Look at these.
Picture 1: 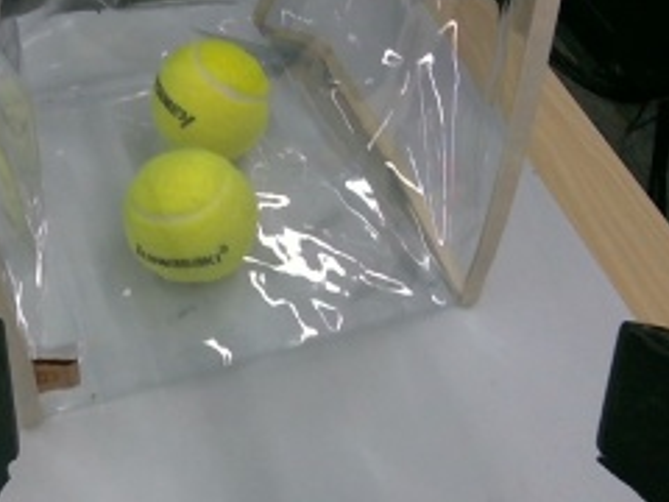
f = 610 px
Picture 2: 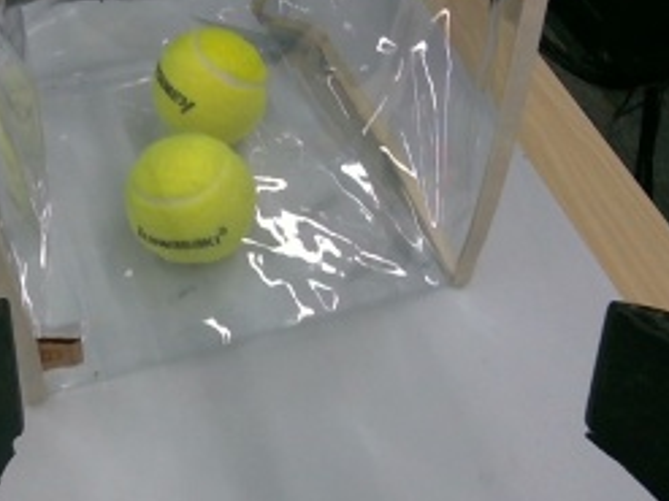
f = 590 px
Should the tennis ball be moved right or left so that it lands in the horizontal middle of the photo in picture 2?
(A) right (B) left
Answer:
A
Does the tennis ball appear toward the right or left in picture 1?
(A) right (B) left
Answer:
B
